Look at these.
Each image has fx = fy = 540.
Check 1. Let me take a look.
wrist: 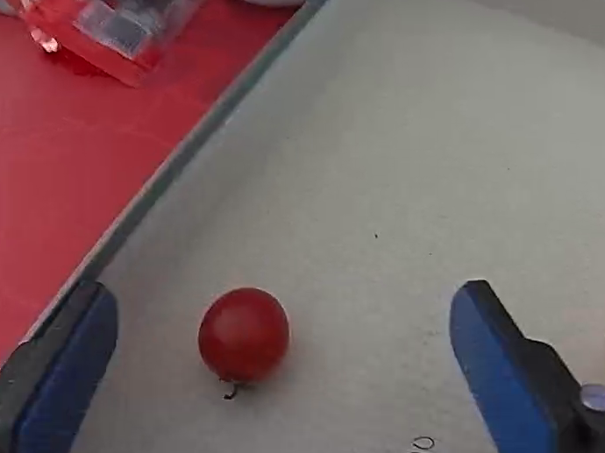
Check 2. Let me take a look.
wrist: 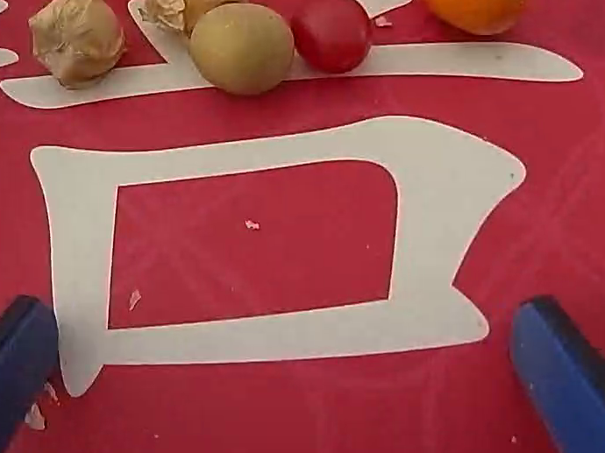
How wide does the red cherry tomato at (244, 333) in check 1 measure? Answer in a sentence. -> Measured across, the red cherry tomato at (244, 333) in check 1 comes to 0.8 inches.
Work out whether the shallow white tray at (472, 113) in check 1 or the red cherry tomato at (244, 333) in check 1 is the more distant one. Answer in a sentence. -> Of the two, the shallow white tray at (472, 113) in check 1 and the red cherry tomato at (244, 333) in check 1, the farther is the shallow white tray.
